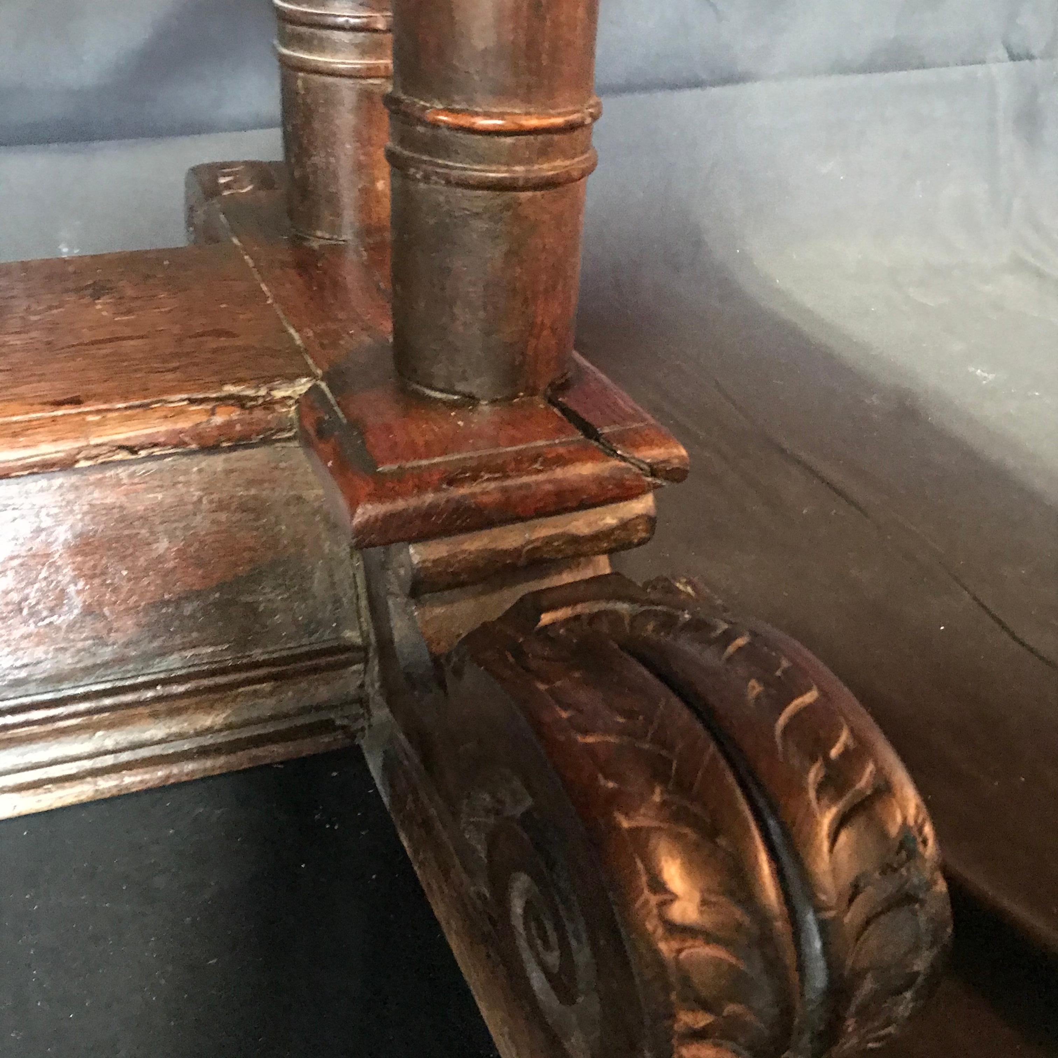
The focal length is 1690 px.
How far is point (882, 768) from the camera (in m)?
0.619
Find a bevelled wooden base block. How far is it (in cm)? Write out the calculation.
Location: (417, 430)
Edges: (188, 201), (599, 506)
Span in the image = √((599 − 188)² + (506 − 201)²) = 512 px
Physical span ≈ 22.0 cm
Depth = focal length × physical span ÷ span in the image = 1690 × 22.0 ÷ 512 = 72.6 cm
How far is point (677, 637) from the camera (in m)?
0.659
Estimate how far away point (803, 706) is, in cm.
62.6
